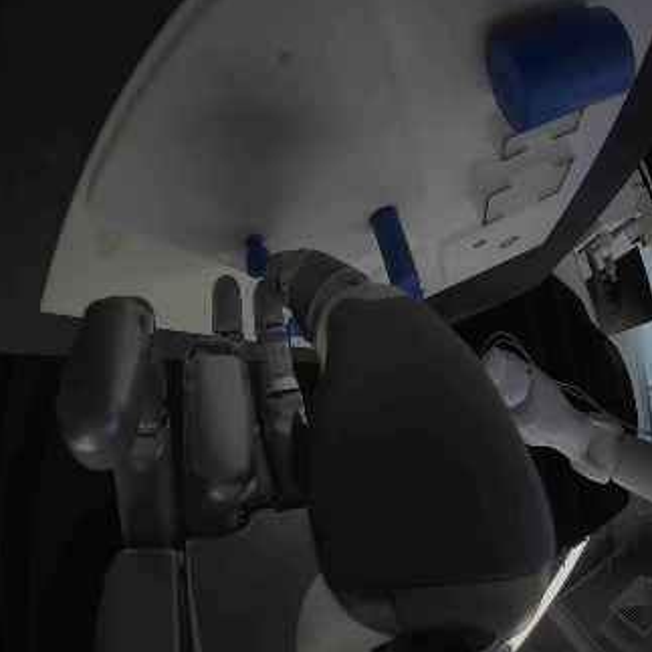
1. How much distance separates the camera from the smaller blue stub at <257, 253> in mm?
130
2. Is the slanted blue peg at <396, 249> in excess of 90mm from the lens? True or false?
true
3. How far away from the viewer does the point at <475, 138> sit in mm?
126
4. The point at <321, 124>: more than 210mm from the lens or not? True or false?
false
